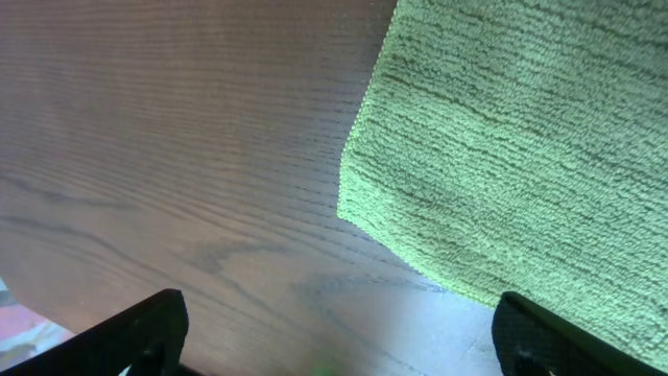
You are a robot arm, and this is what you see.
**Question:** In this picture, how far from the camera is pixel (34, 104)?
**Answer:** 27.2 cm

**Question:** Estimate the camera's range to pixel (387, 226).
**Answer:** 17.1 cm

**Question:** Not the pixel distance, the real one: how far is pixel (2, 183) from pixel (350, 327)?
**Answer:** 41.9 cm

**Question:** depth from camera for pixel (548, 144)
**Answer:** 12.5 cm

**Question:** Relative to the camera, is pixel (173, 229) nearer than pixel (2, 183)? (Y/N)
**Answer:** Y

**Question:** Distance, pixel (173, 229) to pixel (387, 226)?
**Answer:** 17.6 cm

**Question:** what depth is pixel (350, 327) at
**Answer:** 21.8 cm

